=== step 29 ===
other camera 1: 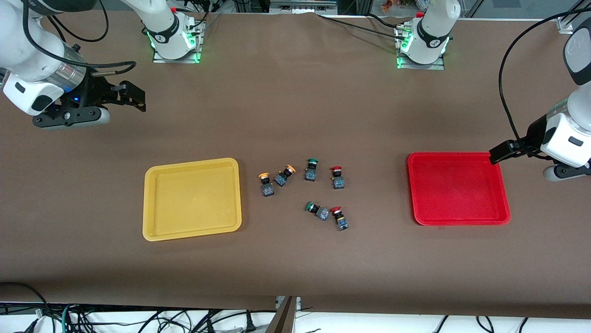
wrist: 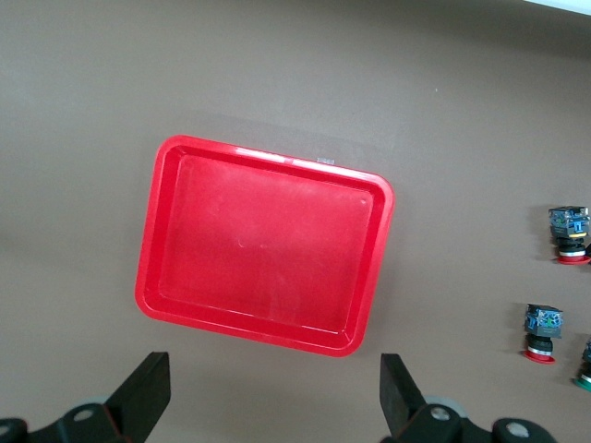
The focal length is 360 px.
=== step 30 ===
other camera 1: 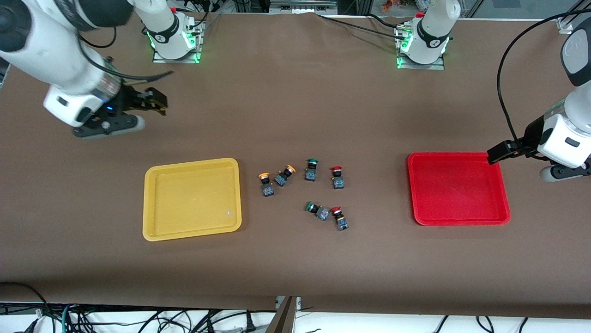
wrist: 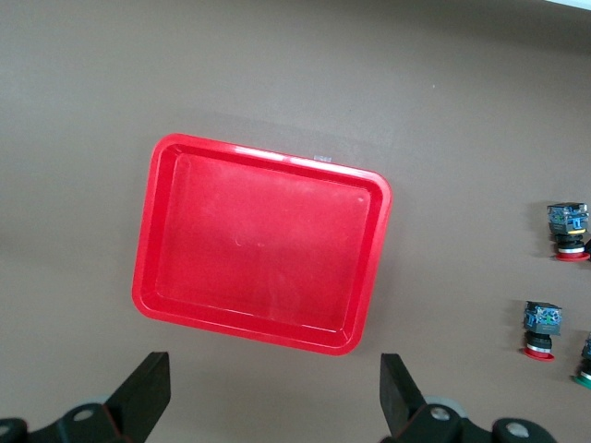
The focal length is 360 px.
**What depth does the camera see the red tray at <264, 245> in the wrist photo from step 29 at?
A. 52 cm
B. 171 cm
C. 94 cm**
A.

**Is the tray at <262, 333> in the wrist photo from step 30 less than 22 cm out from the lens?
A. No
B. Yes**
A.

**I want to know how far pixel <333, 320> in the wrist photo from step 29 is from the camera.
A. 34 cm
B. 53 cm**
B.

